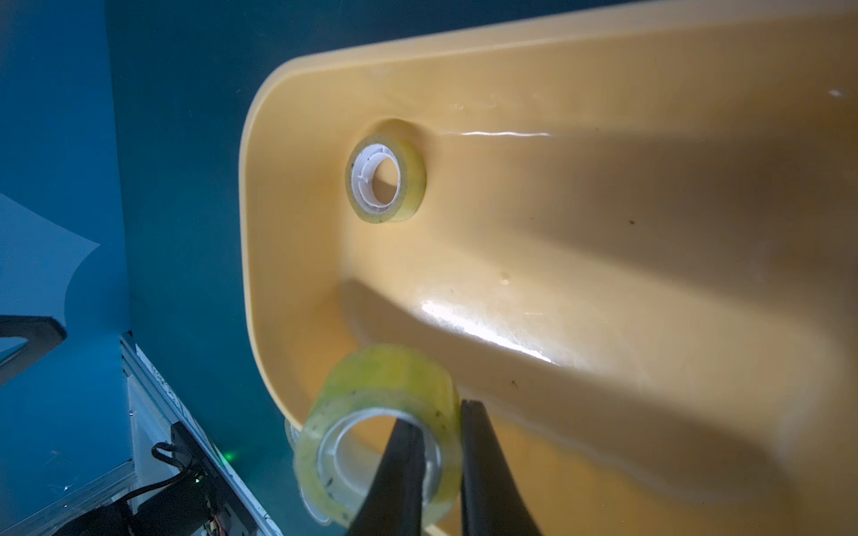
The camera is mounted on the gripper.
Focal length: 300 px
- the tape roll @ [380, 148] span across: 4 centimetres
